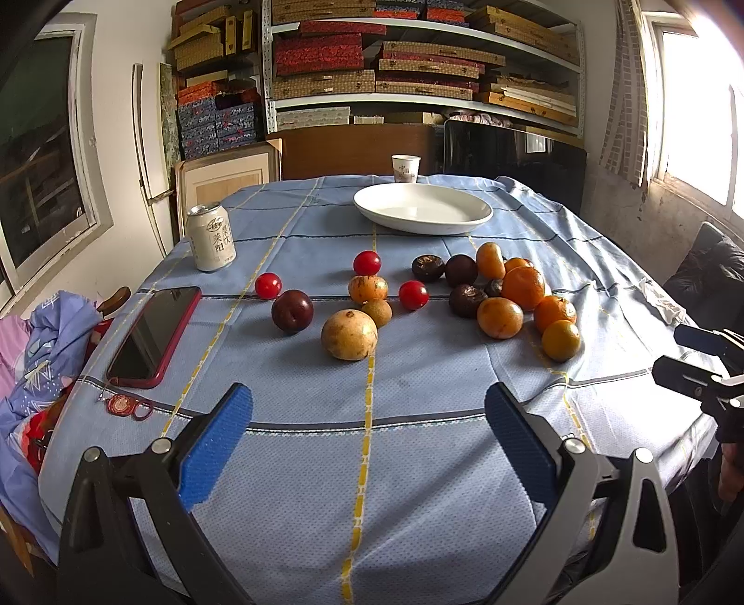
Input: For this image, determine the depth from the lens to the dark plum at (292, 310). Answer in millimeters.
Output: 251 millimeters
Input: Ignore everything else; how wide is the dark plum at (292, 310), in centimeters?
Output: 4.0 centimeters
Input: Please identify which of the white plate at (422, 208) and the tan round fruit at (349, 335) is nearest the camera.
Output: the tan round fruit
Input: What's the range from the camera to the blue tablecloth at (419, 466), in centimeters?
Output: 14.7 centimeters
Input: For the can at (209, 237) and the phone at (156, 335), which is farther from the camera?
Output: the can
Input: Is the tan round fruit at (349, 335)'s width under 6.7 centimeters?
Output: yes
